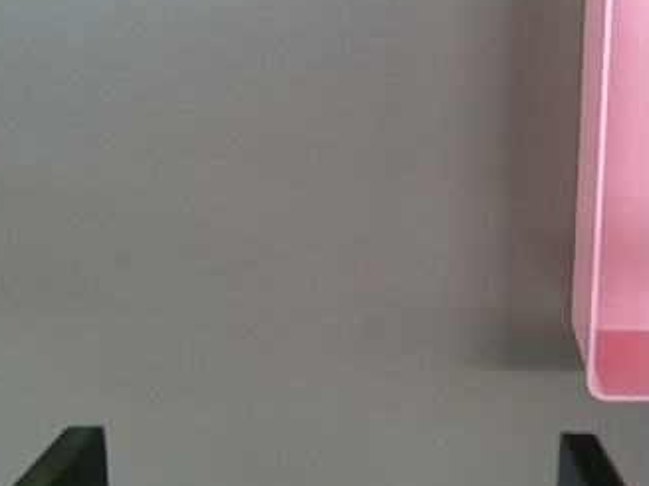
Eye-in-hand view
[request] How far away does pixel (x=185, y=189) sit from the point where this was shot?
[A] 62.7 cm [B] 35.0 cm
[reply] A
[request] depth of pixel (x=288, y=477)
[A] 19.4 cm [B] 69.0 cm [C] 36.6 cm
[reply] B
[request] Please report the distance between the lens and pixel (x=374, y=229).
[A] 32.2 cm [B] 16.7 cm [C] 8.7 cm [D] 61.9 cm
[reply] D
